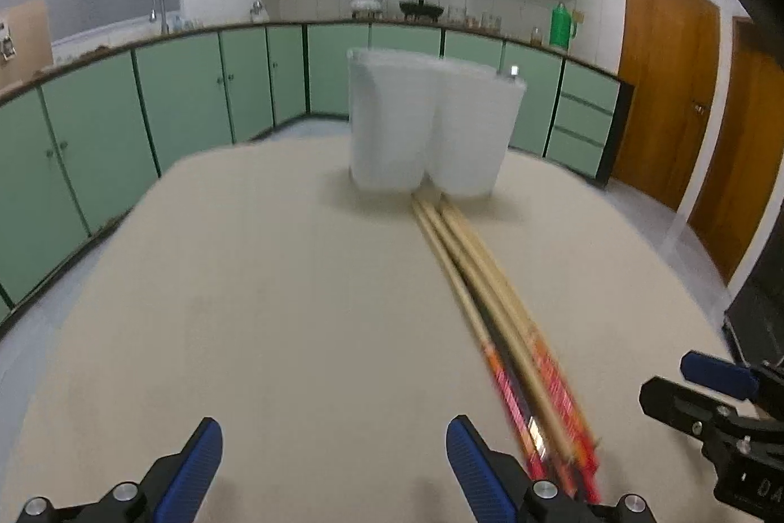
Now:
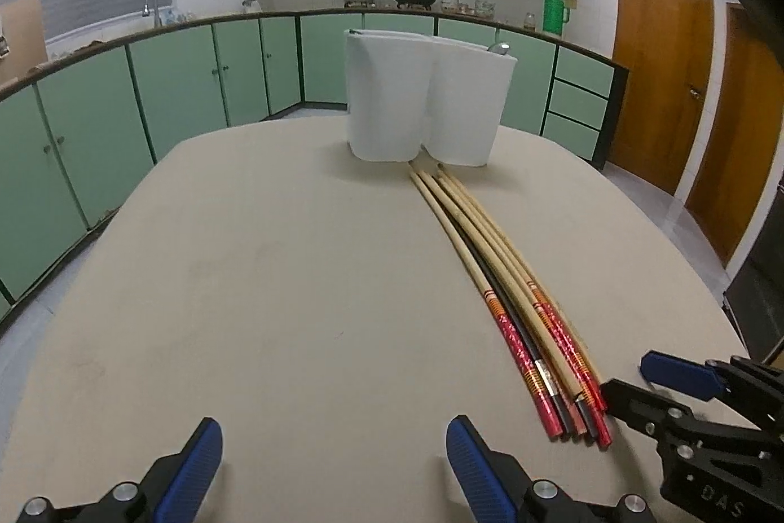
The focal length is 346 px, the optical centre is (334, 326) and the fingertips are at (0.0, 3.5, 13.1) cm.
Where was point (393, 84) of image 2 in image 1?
[397, 113]
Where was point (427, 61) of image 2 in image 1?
[432, 89]
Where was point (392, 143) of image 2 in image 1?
[395, 172]
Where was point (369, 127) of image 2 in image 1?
[371, 155]
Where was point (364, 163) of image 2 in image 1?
[365, 192]
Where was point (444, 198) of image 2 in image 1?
[445, 233]
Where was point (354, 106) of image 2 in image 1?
[357, 133]
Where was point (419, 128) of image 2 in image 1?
[423, 156]
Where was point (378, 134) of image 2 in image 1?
[380, 162]
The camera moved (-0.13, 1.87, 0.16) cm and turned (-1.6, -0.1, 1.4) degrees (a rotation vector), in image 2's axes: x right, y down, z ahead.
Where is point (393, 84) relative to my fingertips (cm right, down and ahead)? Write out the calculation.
Same point in image 1: (397, 113)
Lens distortion: too large to triangulate
Estimated depth ≈ 22.7 cm
Right of the camera ≈ 4.8 cm
Down from the camera ≈ -19.6 cm
Offset = (right, down, depth) − fingertips = (4.8, -19.6, 22.7) − (0.0, 3.5, 13.1) = (4.8, -23.1, 9.6) cm
Would closing now pinch that exact spot? no
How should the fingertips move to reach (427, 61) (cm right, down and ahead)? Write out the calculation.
Same point in image 1: (432, 89)
Lens distortion: too large to triangulate
Estimated depth ≈ 20.8 cm
Right of the camera ≈ 7.4 cm
Down from the camera ≈ -21.2 cm
Offset = (right, down, depth) − fingertips = (7.4, -21.2, 20.8) − (0.0, 3.5, 13.1) = (7.4, -24.7, 7.7) cm
Would closing now pinch that exact spot? no
